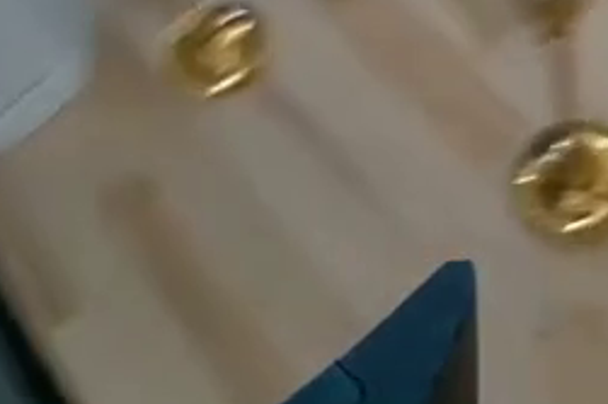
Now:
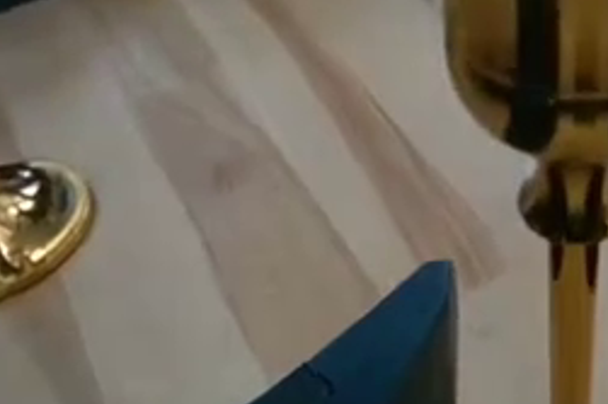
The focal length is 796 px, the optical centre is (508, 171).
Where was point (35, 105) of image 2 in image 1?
out of view
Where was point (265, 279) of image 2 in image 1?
[391, 51]
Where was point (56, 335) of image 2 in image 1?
[285, 101]
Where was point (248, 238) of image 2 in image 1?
[373, 28]
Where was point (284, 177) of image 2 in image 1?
out of view
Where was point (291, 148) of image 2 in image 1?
out of view
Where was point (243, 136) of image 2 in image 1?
out of view
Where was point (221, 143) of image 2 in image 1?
out of view
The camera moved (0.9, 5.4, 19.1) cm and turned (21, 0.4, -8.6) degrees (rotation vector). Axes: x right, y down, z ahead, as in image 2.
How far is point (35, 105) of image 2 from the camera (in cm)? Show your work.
Same point in image 1: out of view, so can't triangulate
Depth by eye ≈ 34.0 cm
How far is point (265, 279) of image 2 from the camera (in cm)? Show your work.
Same point in image 1: (391, 51)
Lens distortion: small
Corrected for the turn = (391, 51) rotated by (-21, -0.4, 8.6) degrees = (381, 328)
Parallax in x = 381 - 265 = 116 px
Pixels from centre = 381 - 508 = -127 px
Depth = (focal length * move right - pixels from centre * move ahead) / parallax = (796 * 0.9 - (-127) * 19.1) / 116 = (716.4 - (-2425.7)) / 116 = 3142.1 / 116 = 27.1 cm
